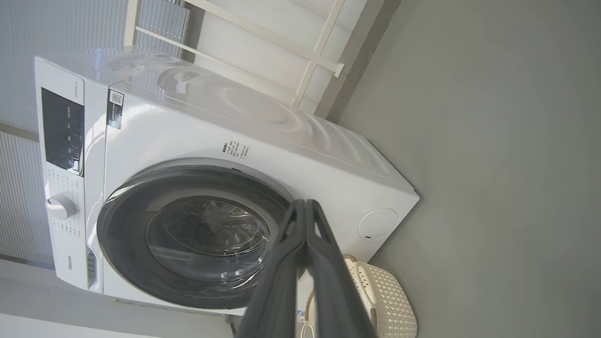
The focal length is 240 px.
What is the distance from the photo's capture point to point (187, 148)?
1.442 feet

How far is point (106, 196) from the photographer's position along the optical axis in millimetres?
456

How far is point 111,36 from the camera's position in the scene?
100.8 cm

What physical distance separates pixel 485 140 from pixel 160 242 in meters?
0.762

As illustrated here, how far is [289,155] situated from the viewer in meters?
0.471

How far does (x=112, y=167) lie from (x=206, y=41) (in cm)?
84.0

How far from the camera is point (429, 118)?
2.156 ft

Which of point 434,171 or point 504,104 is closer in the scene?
point 504,104

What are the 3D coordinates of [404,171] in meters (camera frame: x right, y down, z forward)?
(0.302, 0.006, 0.687)

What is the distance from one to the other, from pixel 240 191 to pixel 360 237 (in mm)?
346

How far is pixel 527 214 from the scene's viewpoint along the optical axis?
1.244 ft

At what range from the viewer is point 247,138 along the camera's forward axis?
0.443 m

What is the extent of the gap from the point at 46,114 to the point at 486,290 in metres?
0.813

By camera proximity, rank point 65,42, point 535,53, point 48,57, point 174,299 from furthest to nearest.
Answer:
point 65,42 → point 174,299 → point 535,53 → point 48,57

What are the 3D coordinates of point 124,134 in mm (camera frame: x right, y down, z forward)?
(-310, -60, 407)

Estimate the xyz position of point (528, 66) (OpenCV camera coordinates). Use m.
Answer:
(0.440, -0.198, 0.438)

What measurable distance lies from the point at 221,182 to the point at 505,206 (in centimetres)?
51.0

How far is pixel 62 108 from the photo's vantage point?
1.221 feet

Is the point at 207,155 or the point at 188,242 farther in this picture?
the point at 188,242

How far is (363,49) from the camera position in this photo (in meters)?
1.041

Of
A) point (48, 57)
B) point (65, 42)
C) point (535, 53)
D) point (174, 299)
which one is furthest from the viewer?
point (65, 42)

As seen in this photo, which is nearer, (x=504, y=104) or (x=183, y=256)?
(x=504, y=104)

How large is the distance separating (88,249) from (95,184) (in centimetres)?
19.5
